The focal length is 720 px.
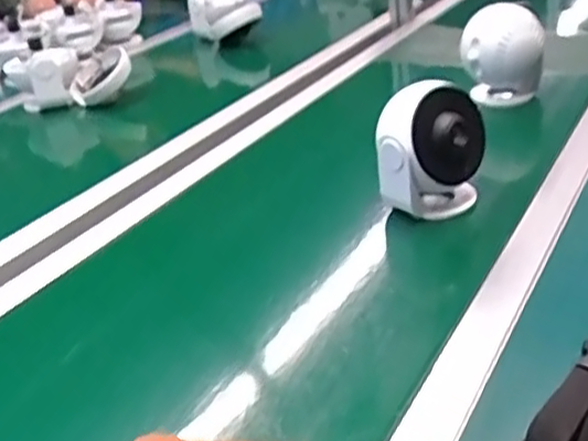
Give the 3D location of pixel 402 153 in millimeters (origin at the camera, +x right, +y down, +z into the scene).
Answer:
(111, -68, 734)

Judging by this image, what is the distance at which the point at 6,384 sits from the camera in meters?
1.268

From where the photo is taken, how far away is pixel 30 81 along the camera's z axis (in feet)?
3.839

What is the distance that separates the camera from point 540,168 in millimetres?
1132

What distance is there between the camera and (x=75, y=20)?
1398 mm

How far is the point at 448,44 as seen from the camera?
3.816ft

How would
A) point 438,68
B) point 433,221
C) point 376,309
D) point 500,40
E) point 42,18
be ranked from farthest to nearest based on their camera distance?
point 42,18 → point 438,68 → point 500,40 → point 433,221 → point 376,309

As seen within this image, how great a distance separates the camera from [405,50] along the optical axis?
1283 mm

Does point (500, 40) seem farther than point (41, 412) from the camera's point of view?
No

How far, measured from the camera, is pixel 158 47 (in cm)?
164.3

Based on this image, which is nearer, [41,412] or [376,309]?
[376,309]

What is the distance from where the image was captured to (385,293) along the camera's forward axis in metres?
0.659

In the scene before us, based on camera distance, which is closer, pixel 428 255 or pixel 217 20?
pixel 428 255

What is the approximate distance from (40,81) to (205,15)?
43.3 centimetres

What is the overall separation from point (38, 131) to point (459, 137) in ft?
2.604

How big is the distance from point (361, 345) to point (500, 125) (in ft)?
1.884

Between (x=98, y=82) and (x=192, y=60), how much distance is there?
1.433 feet

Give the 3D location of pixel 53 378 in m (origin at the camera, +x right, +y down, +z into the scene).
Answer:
(-0.421, 0.278, 1.289)

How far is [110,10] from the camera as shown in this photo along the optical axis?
4.885 feet

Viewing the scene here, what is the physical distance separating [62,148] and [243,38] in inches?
17.00

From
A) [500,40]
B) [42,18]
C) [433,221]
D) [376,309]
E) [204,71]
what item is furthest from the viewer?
[204,71]

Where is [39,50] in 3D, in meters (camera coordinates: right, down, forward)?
(-0.416, -0.279, 1.204)

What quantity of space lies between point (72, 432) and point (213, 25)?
0.844 metres
